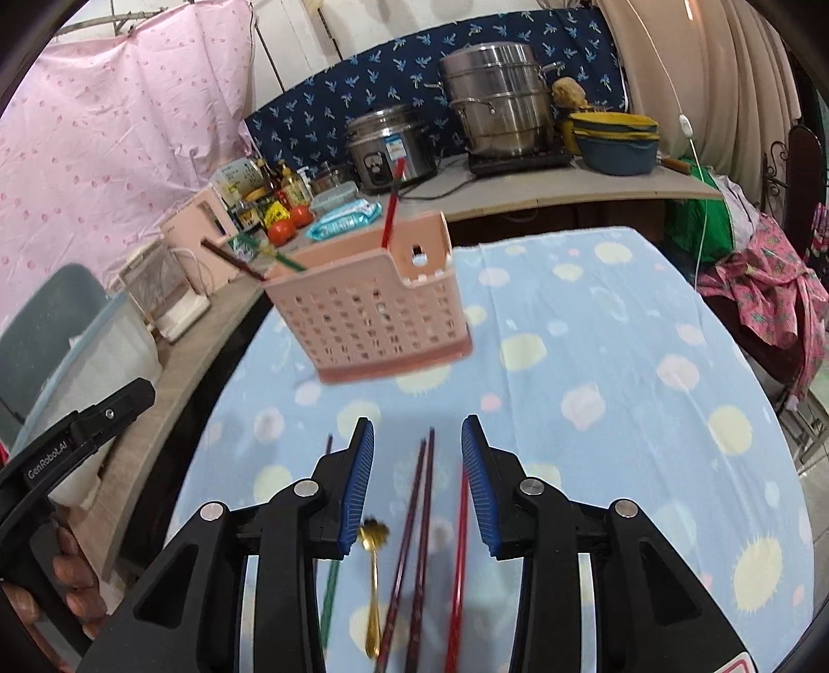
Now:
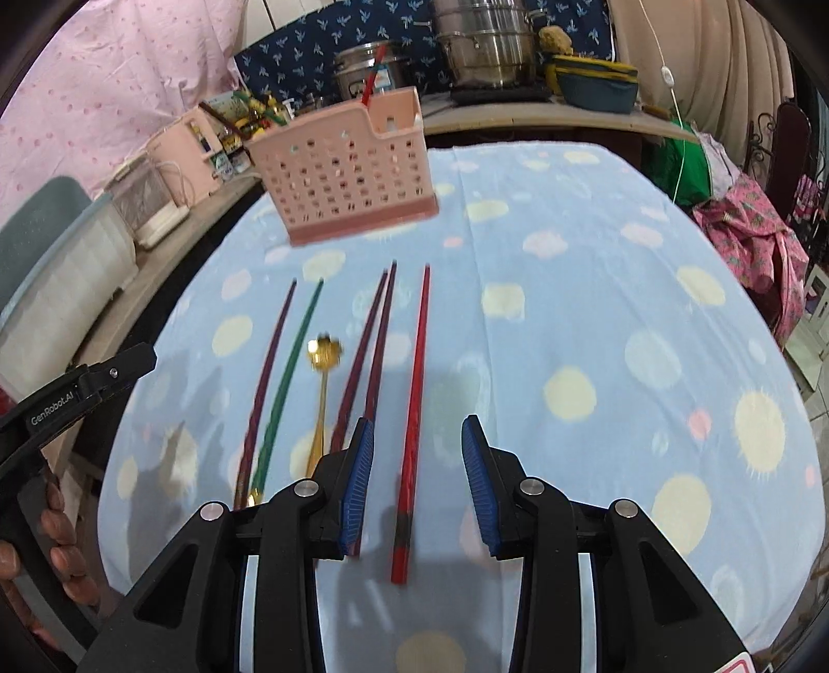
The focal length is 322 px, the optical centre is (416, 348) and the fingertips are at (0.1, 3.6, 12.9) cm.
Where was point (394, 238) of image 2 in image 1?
[429, 392]
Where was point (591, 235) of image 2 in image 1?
[627, 381]
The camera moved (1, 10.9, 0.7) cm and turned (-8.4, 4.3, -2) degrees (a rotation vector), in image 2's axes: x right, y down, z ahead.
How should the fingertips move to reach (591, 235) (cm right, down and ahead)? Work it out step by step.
Match in image 1: (627, 381)
Lens distortion: too large to triangulate
Depth ~ 26.3 cm
Right of the camera ~ 16.8 cm
Down from the camera ~ -10.9 cm
Offset = (right, down, depth) - fingertips = (16.8, -10.9, 26.3) - (0.1, 3.6, 12.9) = (16.7, -14.5, 13.4) cm
Would closing now pinch that exact spot? no
